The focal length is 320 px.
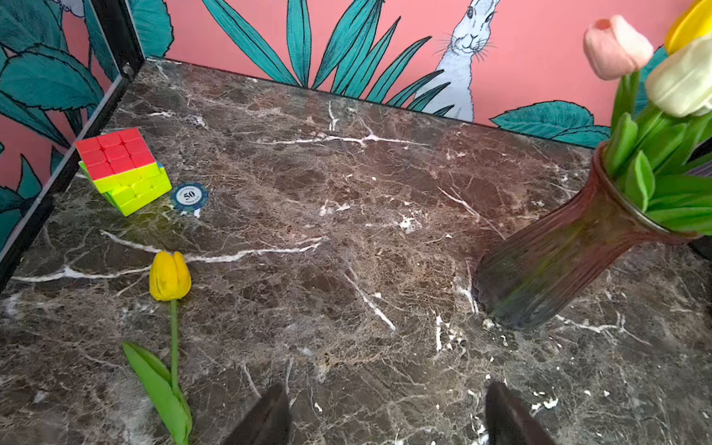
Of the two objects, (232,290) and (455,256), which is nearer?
(232,290)

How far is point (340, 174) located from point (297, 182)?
63 millimetres

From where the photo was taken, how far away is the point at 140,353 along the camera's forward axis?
301 mm

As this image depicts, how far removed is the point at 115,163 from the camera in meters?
0.341

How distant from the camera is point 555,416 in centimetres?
34.0

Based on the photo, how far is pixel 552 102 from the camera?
616 millimetres

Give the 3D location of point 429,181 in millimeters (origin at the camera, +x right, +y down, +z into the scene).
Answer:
(120, -62, 500)

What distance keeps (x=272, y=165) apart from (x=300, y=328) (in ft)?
0.714

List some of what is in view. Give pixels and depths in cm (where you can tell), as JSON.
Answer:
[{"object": "dark ribbed glass vase", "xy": [558, 258]}, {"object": "poker chip", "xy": [188, 195], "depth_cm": 39.9}]

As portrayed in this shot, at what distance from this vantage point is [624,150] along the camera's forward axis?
21.4 cm

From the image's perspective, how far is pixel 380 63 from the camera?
557 mm

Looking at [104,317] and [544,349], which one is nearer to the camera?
[104,317]

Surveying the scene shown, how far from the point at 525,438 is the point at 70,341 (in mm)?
371

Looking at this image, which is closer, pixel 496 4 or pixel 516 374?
pixel 516 374

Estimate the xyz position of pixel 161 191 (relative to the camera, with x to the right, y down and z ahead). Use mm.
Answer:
(-222, -34, 389)

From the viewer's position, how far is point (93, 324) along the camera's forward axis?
12.28 inches

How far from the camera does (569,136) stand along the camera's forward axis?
680 millimetres

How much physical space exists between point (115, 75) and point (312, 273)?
1.499 feet
